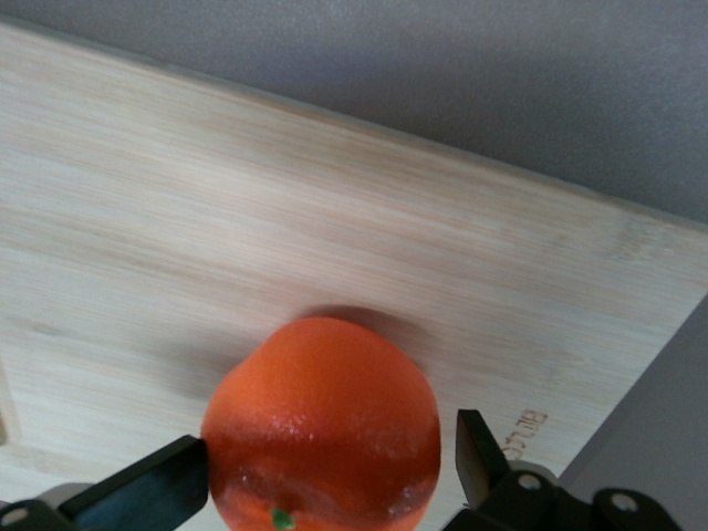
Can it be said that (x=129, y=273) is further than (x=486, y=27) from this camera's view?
Yes

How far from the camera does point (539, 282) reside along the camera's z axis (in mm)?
142

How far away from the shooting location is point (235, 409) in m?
0.127

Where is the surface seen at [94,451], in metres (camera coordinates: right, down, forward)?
(-0.125, 0.087, 0.203)

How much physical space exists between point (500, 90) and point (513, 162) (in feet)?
0.074

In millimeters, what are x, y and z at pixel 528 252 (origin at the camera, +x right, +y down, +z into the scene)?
(55, -6, 138)

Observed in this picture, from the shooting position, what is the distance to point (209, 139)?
12.8 centimetres

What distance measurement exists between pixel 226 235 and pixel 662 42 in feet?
0.460

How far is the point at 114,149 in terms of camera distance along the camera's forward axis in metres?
0.131

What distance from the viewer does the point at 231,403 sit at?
129mm

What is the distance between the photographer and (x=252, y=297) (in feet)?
0.503

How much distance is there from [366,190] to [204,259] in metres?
0.061

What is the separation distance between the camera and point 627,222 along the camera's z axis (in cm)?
13.1

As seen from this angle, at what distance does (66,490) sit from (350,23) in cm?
14.3

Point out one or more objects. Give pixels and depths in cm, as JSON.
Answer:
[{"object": "orange", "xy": [321, 409], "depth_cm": 11.9}, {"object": "board", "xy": [221, 198], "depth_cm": 13.7}]

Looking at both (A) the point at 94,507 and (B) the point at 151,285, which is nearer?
(A) the point at 94,507

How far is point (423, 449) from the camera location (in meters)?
0.124

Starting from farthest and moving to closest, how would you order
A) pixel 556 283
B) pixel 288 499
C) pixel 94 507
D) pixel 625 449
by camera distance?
pixel 625 449
pixel 556 283
pixel 288 499
pixel 94 507
